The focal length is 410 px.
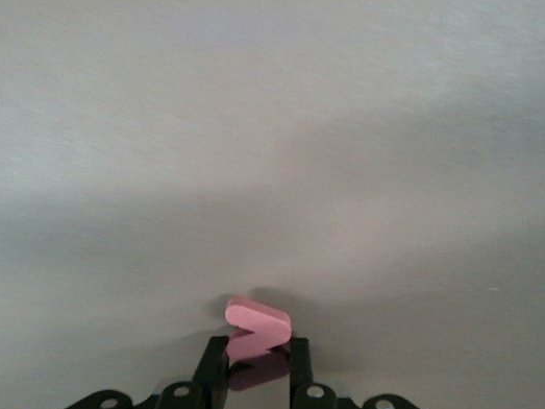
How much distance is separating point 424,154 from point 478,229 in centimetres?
3.6

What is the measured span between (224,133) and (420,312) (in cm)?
10.5

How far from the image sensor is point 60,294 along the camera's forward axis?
6.56 inches

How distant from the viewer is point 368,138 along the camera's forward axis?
5.93 inches

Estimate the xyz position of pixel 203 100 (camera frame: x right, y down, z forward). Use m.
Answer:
(-0.025, -0.038, 0.152)

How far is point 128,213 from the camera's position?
6.30 inches

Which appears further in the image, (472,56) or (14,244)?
(14,244)

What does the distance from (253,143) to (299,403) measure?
0.090 metres

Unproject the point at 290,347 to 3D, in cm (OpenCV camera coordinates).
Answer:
(0.7, 5.4, 15.0)

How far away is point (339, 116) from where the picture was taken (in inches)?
5.91

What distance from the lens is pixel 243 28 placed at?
0.484 ft

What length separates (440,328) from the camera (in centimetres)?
16.0

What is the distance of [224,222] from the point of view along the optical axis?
15.8 centimetres

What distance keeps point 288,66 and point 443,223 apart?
0.083m

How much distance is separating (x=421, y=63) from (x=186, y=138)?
0.297ft

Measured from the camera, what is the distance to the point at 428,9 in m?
0.143

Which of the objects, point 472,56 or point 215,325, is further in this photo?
point 215,325

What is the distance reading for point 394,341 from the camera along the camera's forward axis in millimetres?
162

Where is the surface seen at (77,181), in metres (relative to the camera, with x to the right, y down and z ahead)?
(-0.076, -0.009, 0.159)
